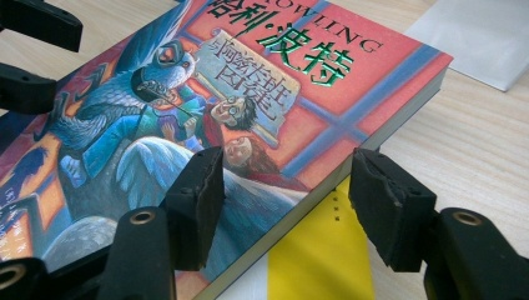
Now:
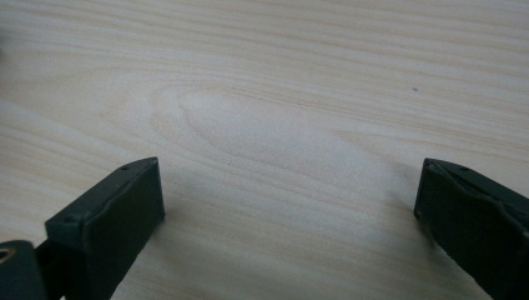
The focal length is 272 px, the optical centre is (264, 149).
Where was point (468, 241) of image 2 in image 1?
on the gripper
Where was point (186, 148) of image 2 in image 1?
out of view
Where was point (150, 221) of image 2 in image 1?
on the gripper
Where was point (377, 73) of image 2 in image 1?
out of view
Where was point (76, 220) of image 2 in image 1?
on the gripper
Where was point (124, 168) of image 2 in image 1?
on the gripper
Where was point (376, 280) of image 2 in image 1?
out of view
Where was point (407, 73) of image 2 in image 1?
out of view
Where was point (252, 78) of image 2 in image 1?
out of view
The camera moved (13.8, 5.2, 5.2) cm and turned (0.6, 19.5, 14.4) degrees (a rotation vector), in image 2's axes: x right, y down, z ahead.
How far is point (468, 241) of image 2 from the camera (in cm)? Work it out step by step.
Same point in image 1: it moves with the camera, so can't triangulate
Depth by eye: about 6.5 cm
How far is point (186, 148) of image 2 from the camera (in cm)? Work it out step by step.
Same point in image 1: out of view, so can't triangulate
Depth by eye: about 10.8 cm
